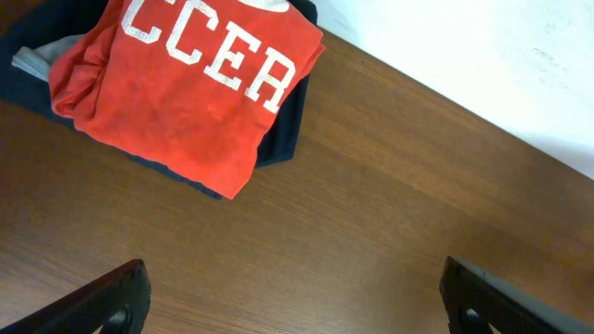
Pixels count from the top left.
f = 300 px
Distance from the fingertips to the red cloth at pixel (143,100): 23 centimeters.
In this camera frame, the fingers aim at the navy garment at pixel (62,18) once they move up.
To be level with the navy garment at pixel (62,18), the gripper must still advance 26 centimeters.
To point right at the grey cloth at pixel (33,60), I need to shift 24 centimeters left and 4 centimeters up.
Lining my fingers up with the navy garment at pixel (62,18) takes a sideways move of 23 centimeters left.
